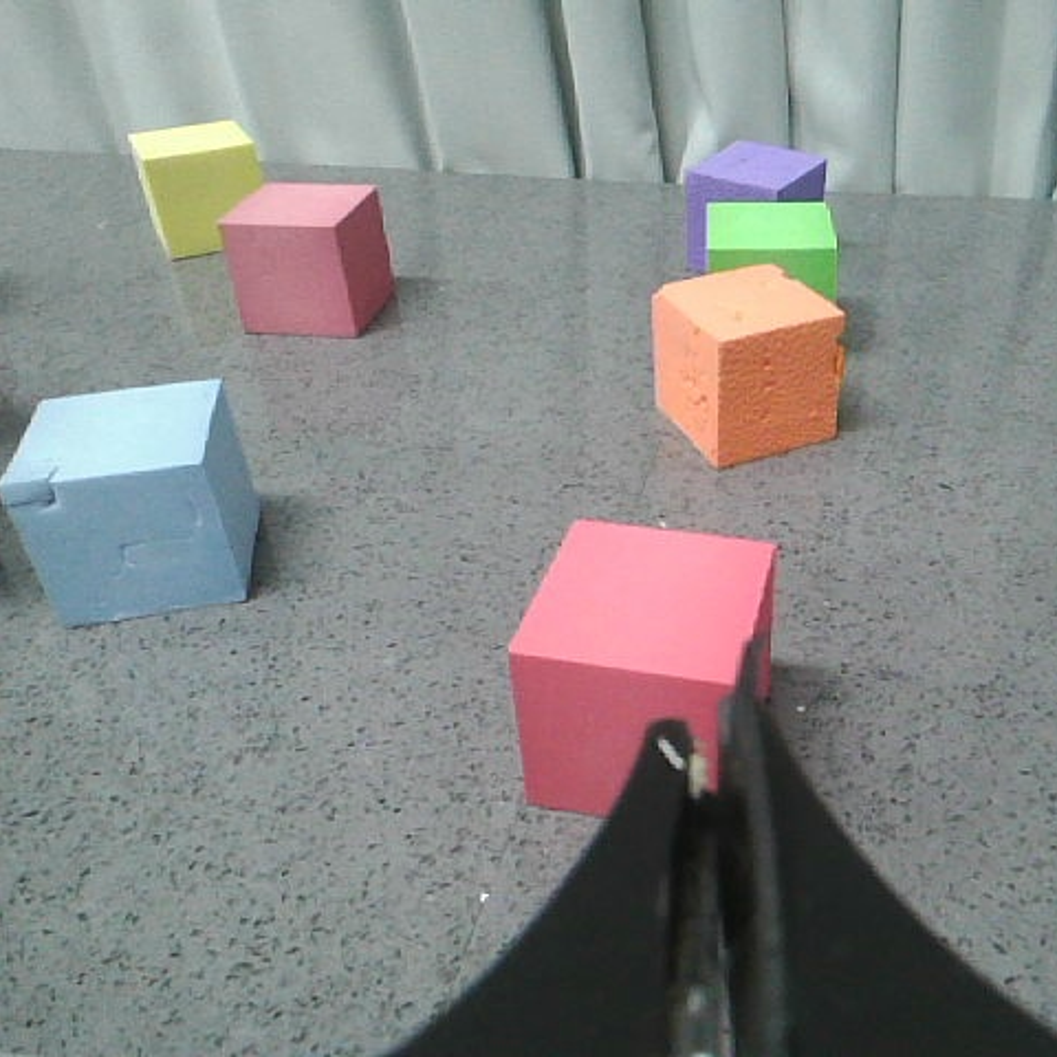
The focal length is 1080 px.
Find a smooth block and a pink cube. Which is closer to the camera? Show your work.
Smooth block: at (131, 496), depth ~ 35.8 cm
Pink cube: at (307, 243), depth ~ 53.8 cm
Depths: 35.8 < 53.8
Closer: smooth block
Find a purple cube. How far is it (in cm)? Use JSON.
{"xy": [747, 170], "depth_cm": 60.0}
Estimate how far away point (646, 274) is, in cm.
63.6
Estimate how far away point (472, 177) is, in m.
0.781
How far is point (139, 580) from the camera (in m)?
0.377
